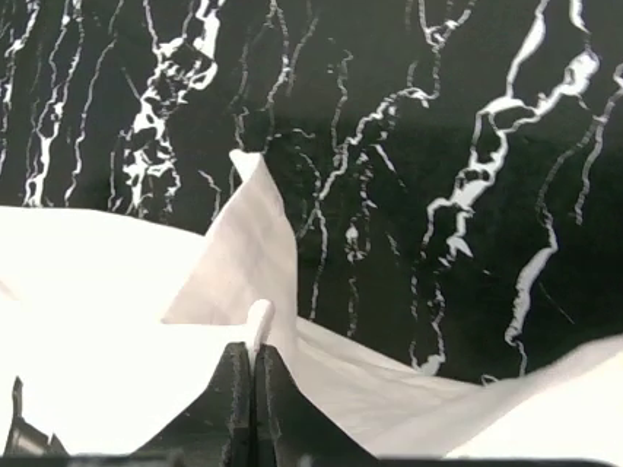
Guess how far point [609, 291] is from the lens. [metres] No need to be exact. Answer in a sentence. The z-distance from the camera to point [609, 291] is 0.27 metres.
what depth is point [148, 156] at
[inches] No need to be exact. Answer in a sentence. The camera is separated from point [148, 156] by 15 inches.
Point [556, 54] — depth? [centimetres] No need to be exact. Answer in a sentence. The estimated depth of point [556, 54] from the camera is 29 centimetres.
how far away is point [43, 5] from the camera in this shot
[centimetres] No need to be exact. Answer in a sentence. Measured from the camera, point [43, 5] is 45 centimetres away.
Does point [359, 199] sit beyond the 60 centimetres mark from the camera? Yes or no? no
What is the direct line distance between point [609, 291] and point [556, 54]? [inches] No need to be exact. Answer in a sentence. The segment joining point [609, 291] and point [556, 54] has a length of 4 inches.
